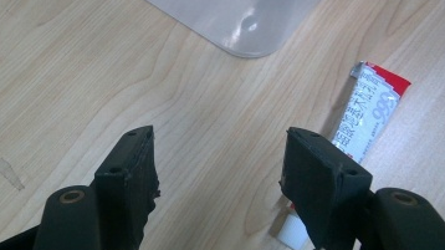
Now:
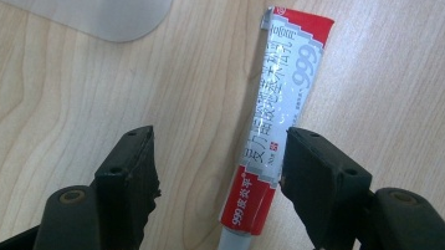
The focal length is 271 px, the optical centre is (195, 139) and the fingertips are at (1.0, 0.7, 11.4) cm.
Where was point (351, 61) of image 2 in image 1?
[419, 117]
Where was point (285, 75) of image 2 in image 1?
[367, 108]
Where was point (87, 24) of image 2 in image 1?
[217, 37]
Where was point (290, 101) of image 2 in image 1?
[368, 128]
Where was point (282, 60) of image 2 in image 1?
[367, 97]
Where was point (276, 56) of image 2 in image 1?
[362, 93]
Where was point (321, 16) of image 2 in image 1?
[401, 77]
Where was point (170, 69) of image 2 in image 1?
[272, 85]
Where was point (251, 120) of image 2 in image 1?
[333, 133]
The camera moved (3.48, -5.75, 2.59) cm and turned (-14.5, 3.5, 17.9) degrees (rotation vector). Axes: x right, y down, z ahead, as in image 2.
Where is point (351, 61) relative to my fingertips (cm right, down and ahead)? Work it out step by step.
Match in image 1: (419, 117)
Lens distortion: small
Without the rotation = (419, 117) rotated by (14.5, -3.5, -17.9) degrees = (382, -21)
Shift in y = -21 − 61 = -82 px
Pixels from centre = -21 − 139 = -160 px
Depth = (focal length × move down − pixels from centre × move ahead) / shift = (271 × (-5.75) − (-160) × 2.59) / (-82) = (-1558.25 − (-414.4)) / (-82) = -1143.85 / (-82) = 13.9 cm
Right of the camera = (x − centre x) × depth / focal length = (351 − 195) × 13.9 / 271 = 8.0 cm
Down from the camera = (y − centre y) × depth / focal length = (61 − 139) × 13.9 / 271 = -4.0 cm
From the fingertips = (right, down, depth) − fingertips = (8.0, -4.0, 13.9) − (1.0, 0.7, 11.4) = (7.0, -4.7, 2.5) cm
Between the fingers? no
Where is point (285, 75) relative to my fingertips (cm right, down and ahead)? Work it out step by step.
Match in image 1: (367, 108)
Lens distortion: small
Without the rotation = (367, 108) rotated by (14.5, -3.5, -17.9) degrees = (329, -15)
Shift in y = -15 − 75 = -90 px
Pixels from centre = -15 − 139 = -154 px
Depth = (focal length × move down − pixels from centre × move ahead) / shift = (271 × (-5.75) − (-154) × 2.59) / (-90) = (-1558.25 − (-398.86)) / (-90) = -1159.39 / (-90) = 12.9 cm
Right of the camera = (x − centre x) × depth / focal length = (285 − 195) × 12.9 / 271 = 4.3 cm
Down from the camera = (y − centre y) × depth / focal length = (75 − 139) × 12.9 / 271 = -3.0 cm
From the fingertips = (right, down, depth) − fingertips = (4.3, -3.0, 12.9) − (1.0, 0.7, 11.4) = (3.3, -3.7, 1.5) cm
Between the fingers? no
